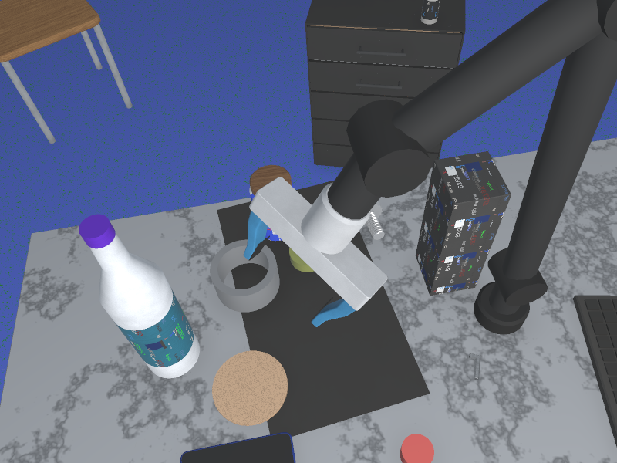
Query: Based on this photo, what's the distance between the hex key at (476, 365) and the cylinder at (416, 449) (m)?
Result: 0.148
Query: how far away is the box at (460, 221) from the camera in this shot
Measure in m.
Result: 0.648
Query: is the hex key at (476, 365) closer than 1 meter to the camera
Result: yep
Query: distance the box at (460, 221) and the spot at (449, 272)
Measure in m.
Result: 0.119
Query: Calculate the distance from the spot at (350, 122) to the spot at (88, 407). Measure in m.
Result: 0.546
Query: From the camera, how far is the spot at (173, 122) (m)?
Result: 2.440
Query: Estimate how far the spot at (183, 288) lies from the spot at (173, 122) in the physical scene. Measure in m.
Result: 1.776
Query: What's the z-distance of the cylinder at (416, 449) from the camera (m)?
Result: 0.642
